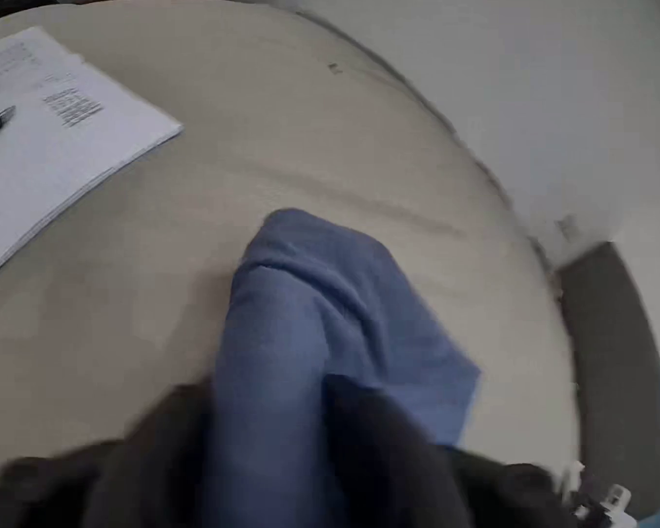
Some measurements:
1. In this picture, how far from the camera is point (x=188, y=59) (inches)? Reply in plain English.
The distance from the camera to point (x=188, y=59) is 9.4 inches.
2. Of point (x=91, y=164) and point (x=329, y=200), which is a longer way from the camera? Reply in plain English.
Comparing point (x=91, y=164) with point (x=329, y=200), the object at greater depth is point (x=329, y=200).
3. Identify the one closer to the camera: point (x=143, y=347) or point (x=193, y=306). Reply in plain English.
Checking point (x=143, y=347) against point (x=193, y=306), the one with less depth is point (x=143, y=347).
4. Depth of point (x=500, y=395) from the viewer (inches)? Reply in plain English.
Point (x=500, y=395) appears at a camera distance of 12.4 inches.
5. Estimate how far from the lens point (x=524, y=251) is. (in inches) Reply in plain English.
The camera sees point (x=524, y=251) at a depth of 35.5 inches.
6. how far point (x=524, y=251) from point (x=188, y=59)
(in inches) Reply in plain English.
Point (x=188, y=59) lies at a distance from point (x=524, y=251) of about 44.6 inches.
